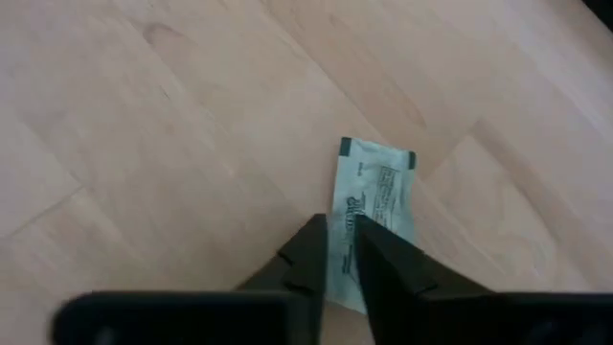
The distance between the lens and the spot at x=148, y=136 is four inches.
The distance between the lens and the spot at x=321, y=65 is five inches.
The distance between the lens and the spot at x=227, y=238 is four inches.
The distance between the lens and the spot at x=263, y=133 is four inches.
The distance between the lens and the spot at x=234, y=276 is four inches.
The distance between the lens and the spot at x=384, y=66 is five inches.
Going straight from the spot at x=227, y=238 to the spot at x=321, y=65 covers three inches.
